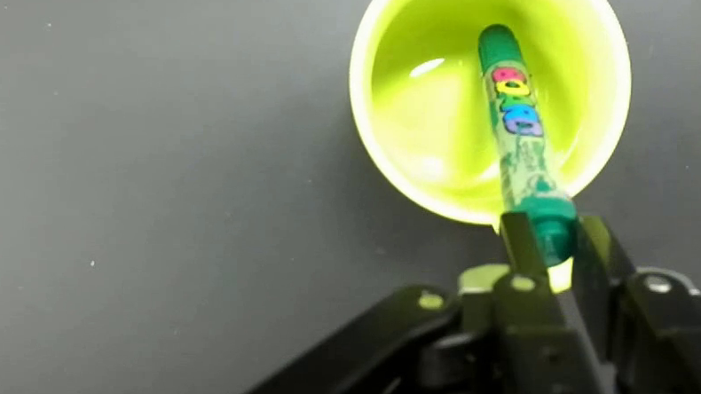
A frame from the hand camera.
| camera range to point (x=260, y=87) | 11.4 inches |
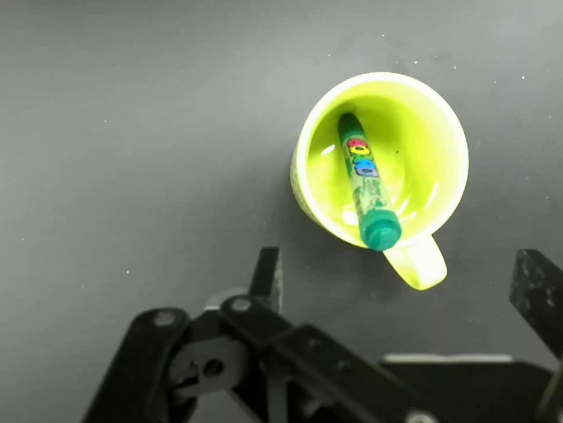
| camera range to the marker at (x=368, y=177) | 8.8 inches |
